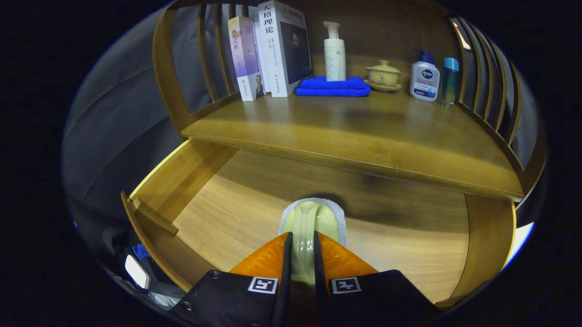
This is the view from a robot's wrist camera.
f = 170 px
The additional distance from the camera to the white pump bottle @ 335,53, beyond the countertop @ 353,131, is 97 mm.
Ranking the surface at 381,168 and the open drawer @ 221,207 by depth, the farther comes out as the open drawer @ 221,207.
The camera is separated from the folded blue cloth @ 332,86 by 268 mm.
